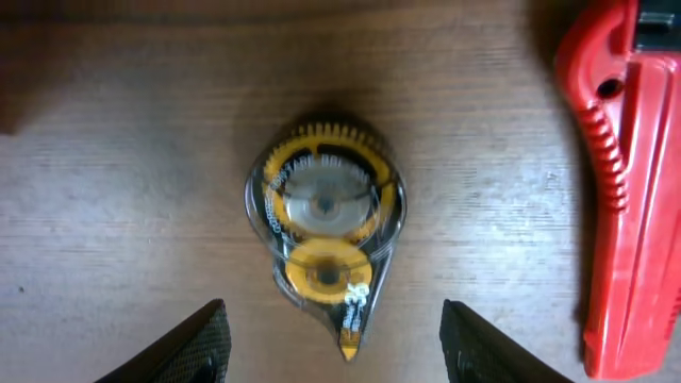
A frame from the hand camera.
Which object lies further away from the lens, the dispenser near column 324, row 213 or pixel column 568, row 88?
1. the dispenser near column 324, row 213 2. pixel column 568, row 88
1.
